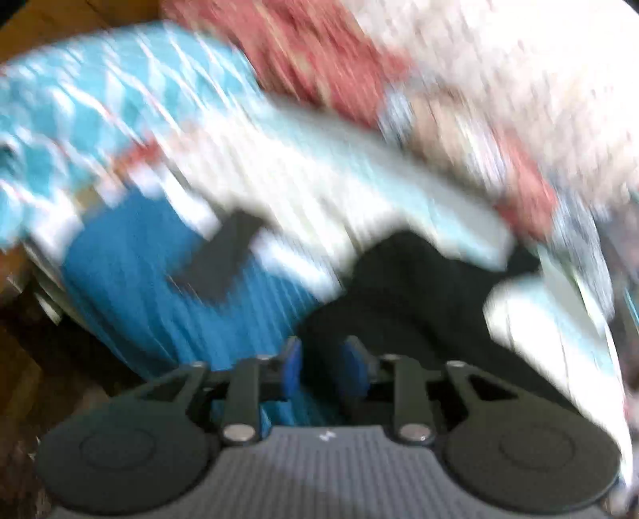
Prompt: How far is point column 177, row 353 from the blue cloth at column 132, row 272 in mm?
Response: 99

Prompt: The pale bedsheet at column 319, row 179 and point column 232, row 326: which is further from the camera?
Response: pale bedsheet at column 319, row 179

